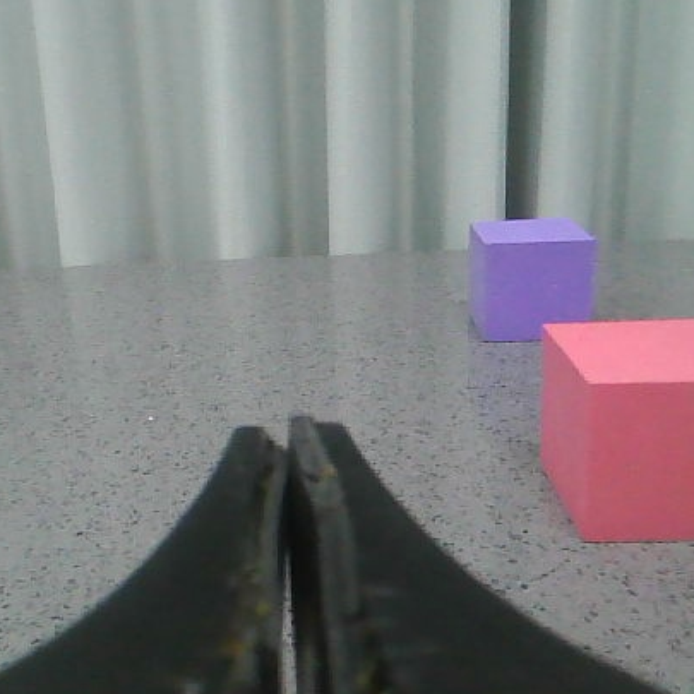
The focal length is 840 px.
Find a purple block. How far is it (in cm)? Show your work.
Position in the image: (532, 266)
Edge pixels: (470, 279), (592, 279)
Span in the image = 592 - 470 = 122 px
Physical span ≈ 6.8 cm
Depth = focal length * physical span / span in the image = 840 * 6.8 / 122 = 46.8 cm
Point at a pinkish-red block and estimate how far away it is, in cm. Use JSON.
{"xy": [657, 412], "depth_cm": 28.2}
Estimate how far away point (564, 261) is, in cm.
47.3
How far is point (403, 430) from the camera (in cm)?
38.7
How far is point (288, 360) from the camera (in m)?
0.480
